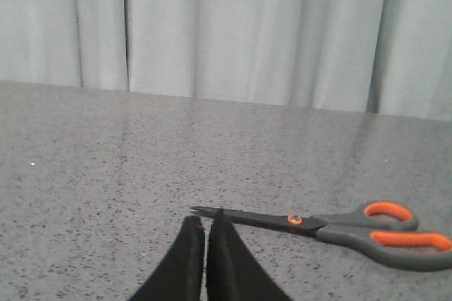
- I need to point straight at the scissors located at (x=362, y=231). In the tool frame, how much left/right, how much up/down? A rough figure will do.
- 12 cm right, then 10 cm down
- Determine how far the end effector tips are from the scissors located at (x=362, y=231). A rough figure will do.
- ~21 cm
